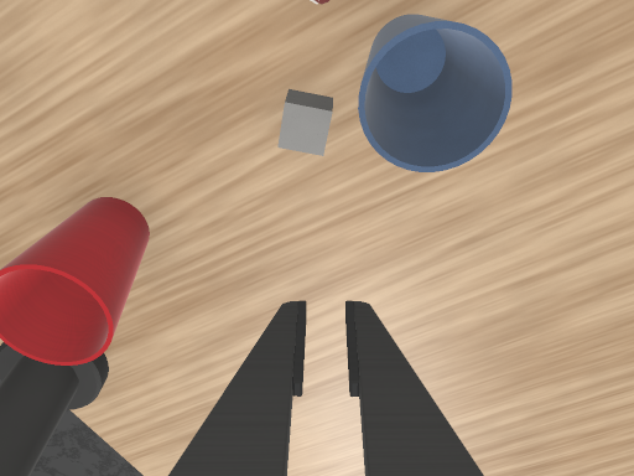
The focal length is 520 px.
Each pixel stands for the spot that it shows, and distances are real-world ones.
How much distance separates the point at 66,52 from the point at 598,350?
0.455 metres

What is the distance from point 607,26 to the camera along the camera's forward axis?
302mm

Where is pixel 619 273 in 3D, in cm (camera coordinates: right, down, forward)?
(22.8, 2.7, 39.0)

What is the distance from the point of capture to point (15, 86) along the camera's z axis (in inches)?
13.09

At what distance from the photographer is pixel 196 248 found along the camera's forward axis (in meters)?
0.392

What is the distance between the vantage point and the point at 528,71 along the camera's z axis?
316mm

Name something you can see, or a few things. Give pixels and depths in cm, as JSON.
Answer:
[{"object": "cup", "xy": [432, 93], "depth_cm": 30.9}, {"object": "cube", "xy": [306, 122], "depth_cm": 30.8}]

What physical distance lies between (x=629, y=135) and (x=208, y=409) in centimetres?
40.8

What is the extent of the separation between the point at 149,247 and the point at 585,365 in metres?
0.372

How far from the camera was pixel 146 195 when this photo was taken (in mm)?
370

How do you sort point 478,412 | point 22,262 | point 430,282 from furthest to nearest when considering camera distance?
point 478,412 > point 430,282 > point 22,262

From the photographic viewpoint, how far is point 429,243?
0.382 meters

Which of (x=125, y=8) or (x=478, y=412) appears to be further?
(x=478, y=412)

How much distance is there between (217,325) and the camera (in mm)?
431

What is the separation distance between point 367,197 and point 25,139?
0.237 m

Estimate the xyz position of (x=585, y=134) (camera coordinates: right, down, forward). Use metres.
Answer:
(0.174, -0.067, 0.336)

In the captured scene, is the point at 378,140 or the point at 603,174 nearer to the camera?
the point at 378,140

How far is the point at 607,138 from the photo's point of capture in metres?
0.336
